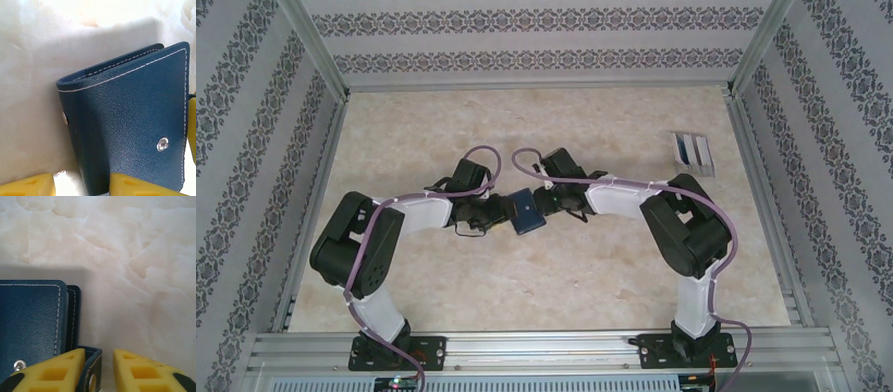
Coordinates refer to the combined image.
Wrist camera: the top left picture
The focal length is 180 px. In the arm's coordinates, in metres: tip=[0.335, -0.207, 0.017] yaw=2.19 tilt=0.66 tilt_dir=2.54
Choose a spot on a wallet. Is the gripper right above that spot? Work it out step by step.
Wallet: at (133, 117)
Going straight down, the gripper lands at: (79, 181)
Gap right in the image ≈ 0.020 m
Gap up in the image ≈ 0.034 m
Image right, in the arm's axes = (cos(yaw), sin(yaw)) = (cos(2.19), sin(2.19)) = (-0.580, 0.814)
Image up, in the arm's axes = (-sin(yaw), cos(yaw)) = (-0.814, -0.580)
Move = gap right × image right + gap up × image up = 0.020 × (-0.580, 0.814) + 0.034 × (-0.814, -0.580) = (-0.039, -0.003) m
Target = tip + move = (0.335, -0.207) + (-0.039, -0.003) = (0.296, -0.210) m
Length of the move = √((-0.039)² + (-0.003)²) = 0.039 m
Lined up (within 0.02 m)? 0.039 ≥ 0.02, so no
